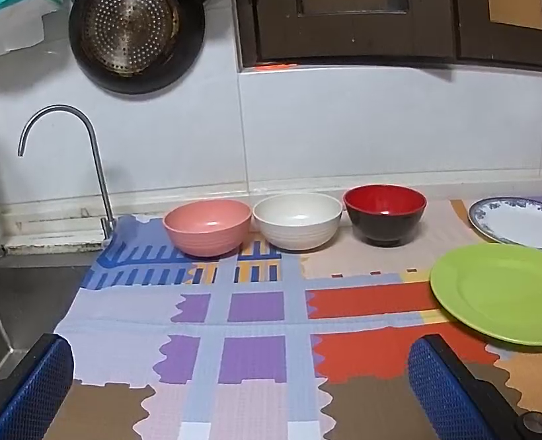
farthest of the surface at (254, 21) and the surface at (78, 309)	The surface at (254, 21)
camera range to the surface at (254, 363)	0.362 meters
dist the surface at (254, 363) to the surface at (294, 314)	0.087 meters
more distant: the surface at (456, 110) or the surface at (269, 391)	The surface at (456, 110)
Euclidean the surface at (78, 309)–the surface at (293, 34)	0.537 meters
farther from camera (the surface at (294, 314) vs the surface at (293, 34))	The surface at (293, 34)
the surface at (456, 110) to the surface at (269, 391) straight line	0.562 meters
